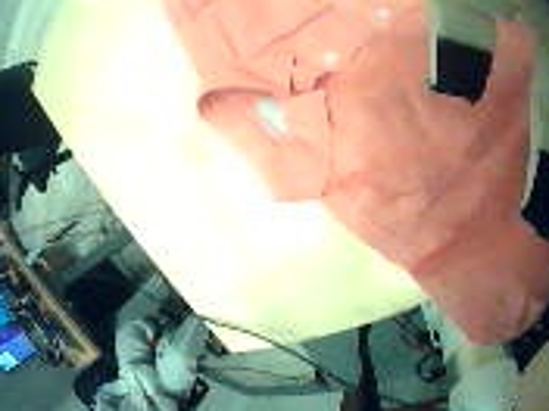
Measure how far the spot at [73, 172] and the spot at [42, 141] are from each other. Give it in cm.
Answer: 104.5 cm
i need the depth for the spot at [145, 57]
Give it in cm.
Answer: 26.5 cm
Camera distance of the spot at [297, 400]? Give it in cm.
Answer: 143.9 cm
Depth ordering question: the spot at [42, 141] in front of the spot at [269, 110] relative to the camera? True or false?
Answer: false
Give the 3D distance separating the spot at [297, 400] and the spot at [67, 319]. Give it in cm.
Answer: 168.3 cm
